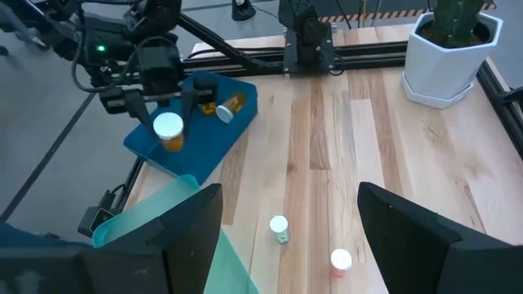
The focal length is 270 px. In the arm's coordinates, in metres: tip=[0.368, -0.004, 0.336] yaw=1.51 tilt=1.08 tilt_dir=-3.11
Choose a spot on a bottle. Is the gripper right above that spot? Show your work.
Bottle: pixel (167, 123)
Where the gripper would land: below the image
Offset right in the image ~ -0.198 m
Offset up in the image ~ 0.250 m
Image right, in the arm's axes = (cos(yaw), sin(yaw)) = (cos(1.51), sin(1.51)) = (0.061, 0.998)
Image up, in the arm's axes = (-sin(yaw), cos(yaw)) = (-0.998, 0.061)
Move = offset right * image right + offset up * image up = -0.198 * (0.061, 0.998) + 0.250 * (-0.998, 0.061) = (-0.262, -0.182) m
Target = tip + move = (0.368, -0.004) + (-0.262, -0.182) = (0.106, -0.186) m
Distance to move = sqrt((-0.262)**2 + (-0.182)**2) = 0.319 m
Lined up (within 0.02 m)? 0.319 >= 0.02, so no
